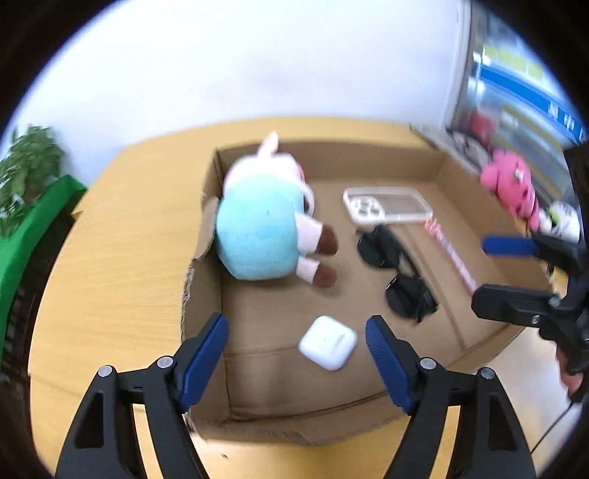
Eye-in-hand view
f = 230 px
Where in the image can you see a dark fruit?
I'd need a view that shows the dark fruit, and this one doesn't.
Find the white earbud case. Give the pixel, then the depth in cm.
(328, 343), 18.5 cm
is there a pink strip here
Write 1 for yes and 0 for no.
1
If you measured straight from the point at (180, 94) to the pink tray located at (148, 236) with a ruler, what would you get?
I don't see the pink tray anywhere in the frame.
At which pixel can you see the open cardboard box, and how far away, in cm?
(368, 162), 36.0 cm
